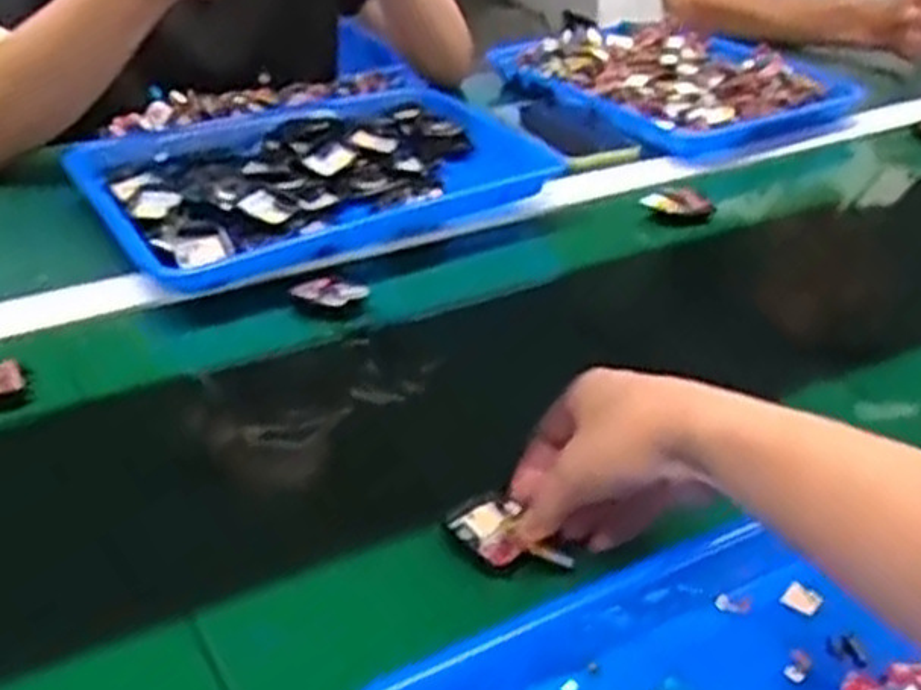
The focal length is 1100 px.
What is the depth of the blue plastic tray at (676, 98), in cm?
112.3
